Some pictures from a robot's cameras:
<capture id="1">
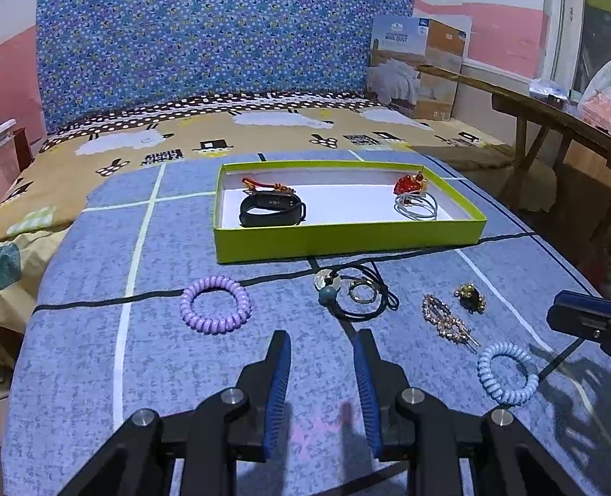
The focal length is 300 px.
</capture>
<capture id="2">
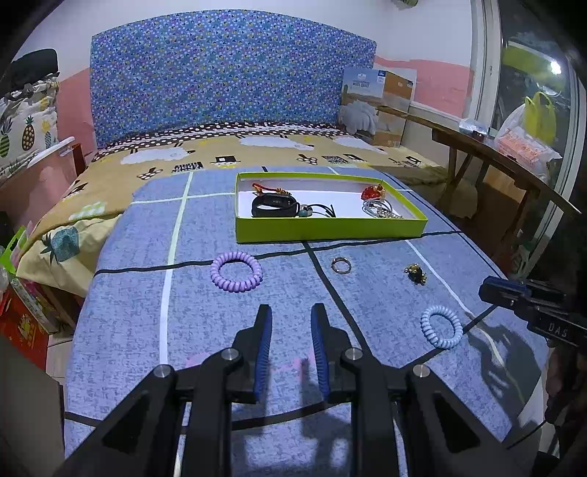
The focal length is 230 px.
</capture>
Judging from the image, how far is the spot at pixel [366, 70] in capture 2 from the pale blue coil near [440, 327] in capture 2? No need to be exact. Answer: 151 cm
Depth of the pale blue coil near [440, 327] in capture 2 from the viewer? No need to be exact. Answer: 19 cm
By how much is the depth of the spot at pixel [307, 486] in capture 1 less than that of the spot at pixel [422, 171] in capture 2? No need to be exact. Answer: 76 cm
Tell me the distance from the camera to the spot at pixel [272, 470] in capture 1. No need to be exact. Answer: 12 cm
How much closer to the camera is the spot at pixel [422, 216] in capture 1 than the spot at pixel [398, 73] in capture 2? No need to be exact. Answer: 82 cm
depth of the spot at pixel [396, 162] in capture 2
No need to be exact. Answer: 96 cm
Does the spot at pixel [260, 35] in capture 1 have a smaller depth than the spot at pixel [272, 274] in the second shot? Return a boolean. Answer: false
